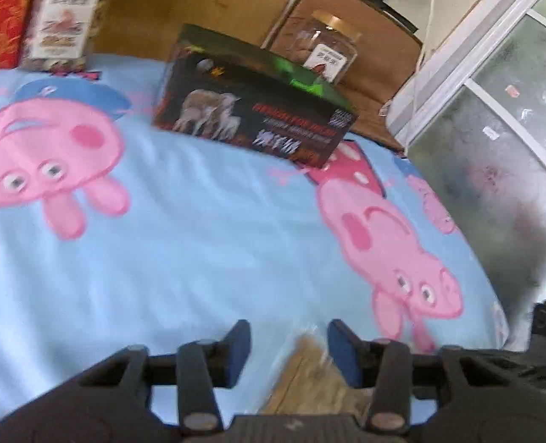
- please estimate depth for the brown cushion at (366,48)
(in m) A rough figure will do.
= 0.55
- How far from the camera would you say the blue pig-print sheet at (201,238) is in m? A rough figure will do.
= 0.21
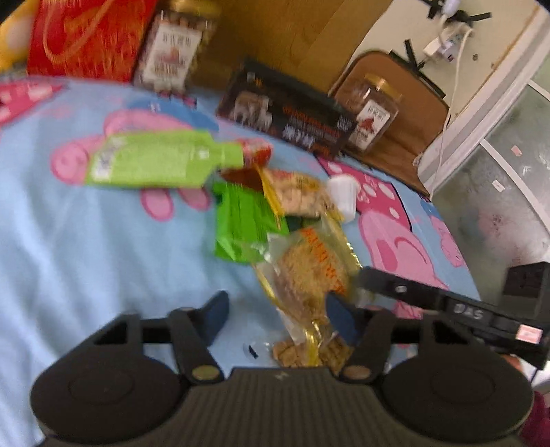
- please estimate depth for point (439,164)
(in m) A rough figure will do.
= 0.63
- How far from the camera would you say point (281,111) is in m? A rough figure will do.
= 0.32
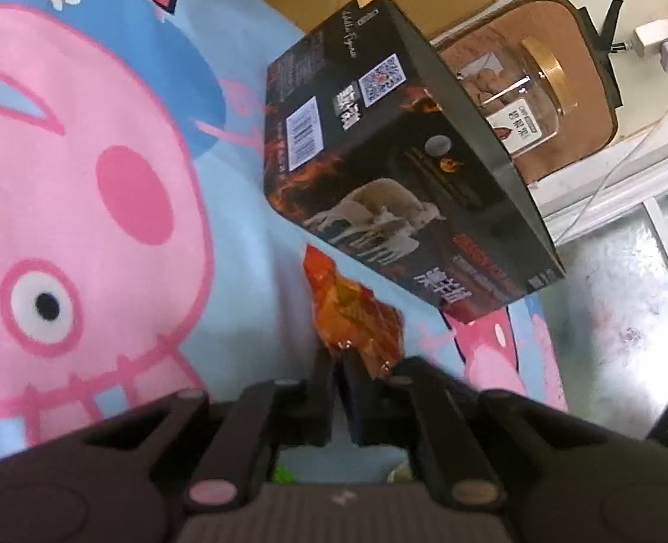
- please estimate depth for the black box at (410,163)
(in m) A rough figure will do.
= 0.17
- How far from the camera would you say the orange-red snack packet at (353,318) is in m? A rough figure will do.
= 0.16
